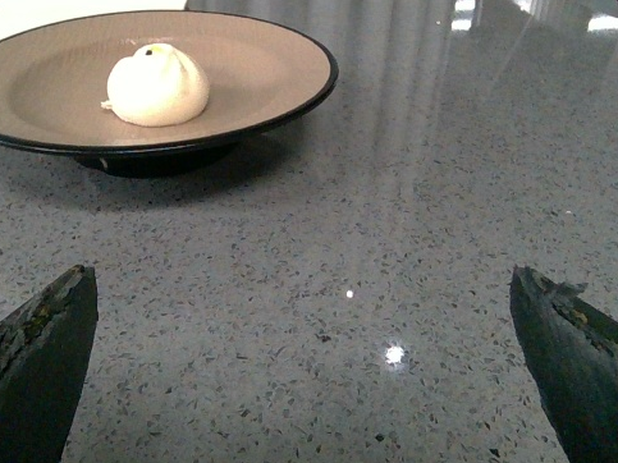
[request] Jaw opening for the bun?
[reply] 55 millimetres
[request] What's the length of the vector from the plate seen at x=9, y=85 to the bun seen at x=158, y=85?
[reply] 99 millimetres
